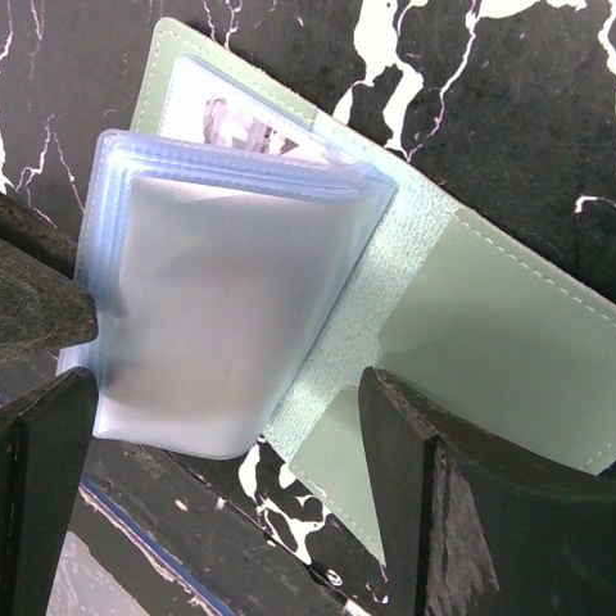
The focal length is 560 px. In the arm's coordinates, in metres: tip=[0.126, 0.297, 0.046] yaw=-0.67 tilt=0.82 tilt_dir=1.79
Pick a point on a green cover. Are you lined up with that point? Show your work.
Green cover: at (530, 347)
Spot straight below the gripper: (224, 379)
Gap right in the picture ≈ 0.068 m
Gap up in the picture ≈ 0.019 m
Picture right, in the arm's axes = (cos(yaw), sin(yaw)) = (cos(-0.67), sin(-0.67)) = (0.784, -0.621)
Picture up, in the arm's axes = (-sin(yaw), cos(yaw)) = (0.621, 0.784)
Move = gap right · picture right + gap up · picture up = 0.068 · (0.784, -0.621) + 0.019 · (0.621, 0.784) = (0.065, -0.027) m
Target = tip + move = (0.126, 0.297) + (0.065, -0.027) = (0.191, 0.270) m
Distance to move = √(0.065² + (-0.027)²) = 0.070 m
Lined up (within 0.02 m)? 0.070 ≥ 0.02, so no
